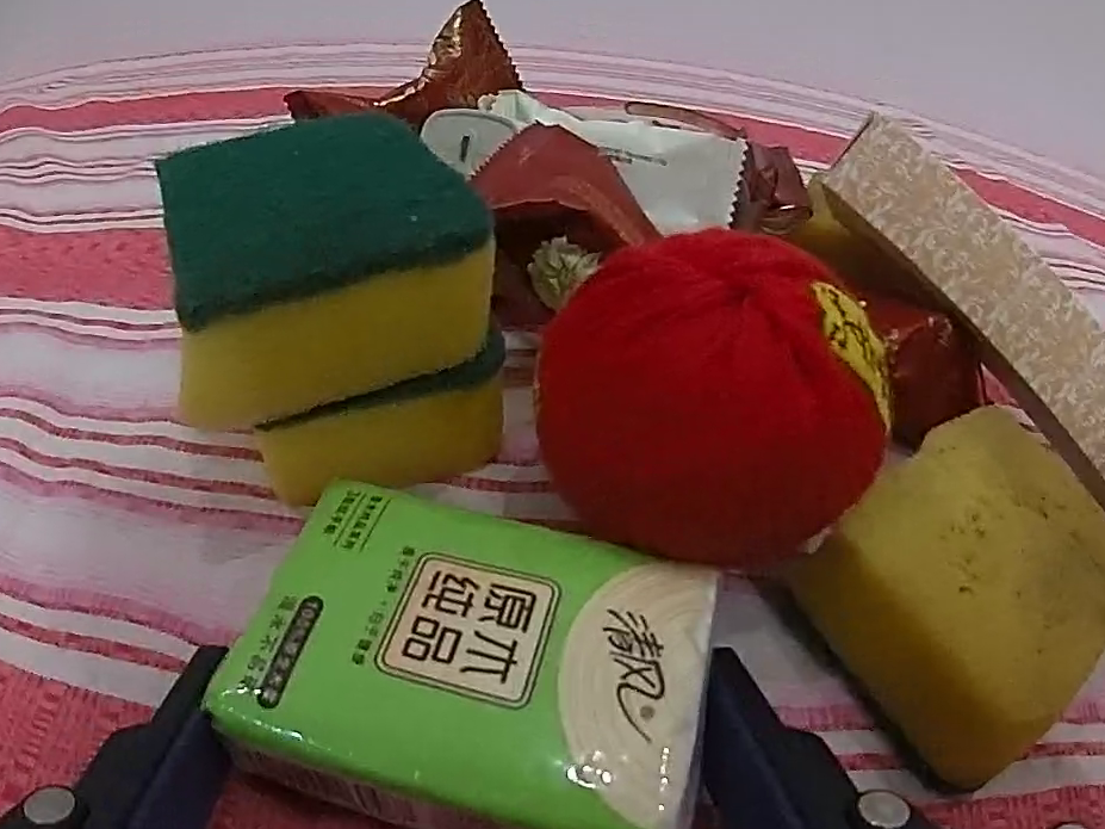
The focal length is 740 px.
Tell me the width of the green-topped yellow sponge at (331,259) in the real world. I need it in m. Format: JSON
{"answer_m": 0.047}

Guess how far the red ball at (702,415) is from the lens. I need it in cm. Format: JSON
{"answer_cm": 9.3}

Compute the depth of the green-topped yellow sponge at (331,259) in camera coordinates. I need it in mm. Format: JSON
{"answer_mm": 103}

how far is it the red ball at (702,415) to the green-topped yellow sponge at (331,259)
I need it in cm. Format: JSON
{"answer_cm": 5.6}

